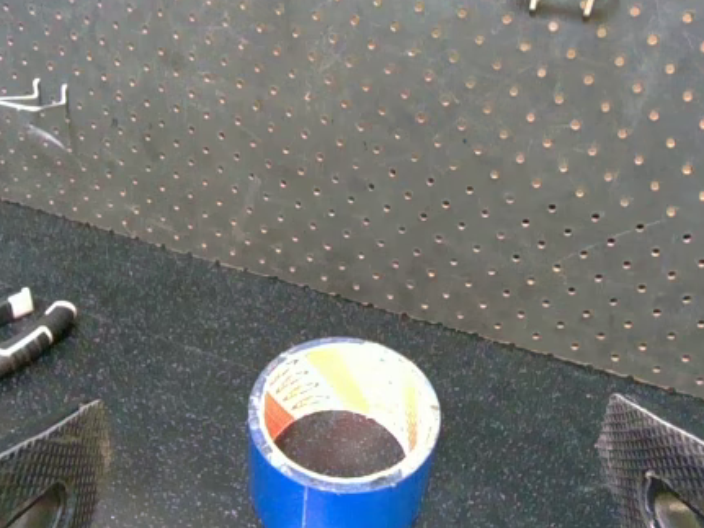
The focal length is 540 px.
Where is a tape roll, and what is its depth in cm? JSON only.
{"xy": [332, 375], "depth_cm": 29.1}
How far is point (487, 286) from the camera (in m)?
0.367
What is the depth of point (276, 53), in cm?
35.7
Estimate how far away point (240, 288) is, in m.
0.408
